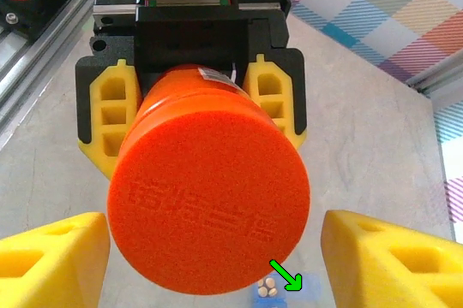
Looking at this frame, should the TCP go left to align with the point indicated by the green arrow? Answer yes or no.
No

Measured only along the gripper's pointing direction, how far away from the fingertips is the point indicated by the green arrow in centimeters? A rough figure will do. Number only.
21

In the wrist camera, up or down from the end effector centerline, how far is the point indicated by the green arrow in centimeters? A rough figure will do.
down 33

